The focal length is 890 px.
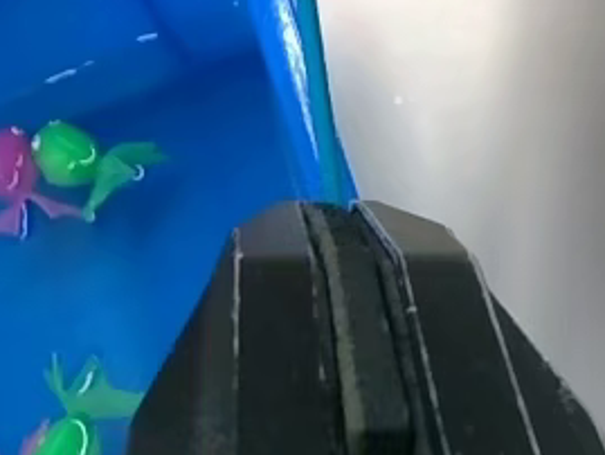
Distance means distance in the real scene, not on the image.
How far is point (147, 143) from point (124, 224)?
2.7 cm

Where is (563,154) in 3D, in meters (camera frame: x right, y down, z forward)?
(0.078, -0.022, 0.268)

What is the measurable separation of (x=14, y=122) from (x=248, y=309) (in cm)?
23.3

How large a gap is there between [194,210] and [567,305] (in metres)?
0.113

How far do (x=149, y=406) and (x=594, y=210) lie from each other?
0.217 m

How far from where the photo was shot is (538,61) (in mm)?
286

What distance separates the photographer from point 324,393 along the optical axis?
0.197ft

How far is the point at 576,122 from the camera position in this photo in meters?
0.272

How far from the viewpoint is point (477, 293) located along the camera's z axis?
0.067m

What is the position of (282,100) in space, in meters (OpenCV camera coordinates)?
(-0.005, -0.030, 0.210)

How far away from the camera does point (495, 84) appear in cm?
28.6

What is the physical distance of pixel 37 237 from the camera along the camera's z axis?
0.917ft

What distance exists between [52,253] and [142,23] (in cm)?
7.6

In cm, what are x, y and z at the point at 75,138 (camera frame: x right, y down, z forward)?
(-7.1, -2.8, 27.1)

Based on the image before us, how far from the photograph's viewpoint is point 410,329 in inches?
2.56

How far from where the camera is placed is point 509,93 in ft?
0.927

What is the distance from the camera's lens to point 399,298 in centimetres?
6.8
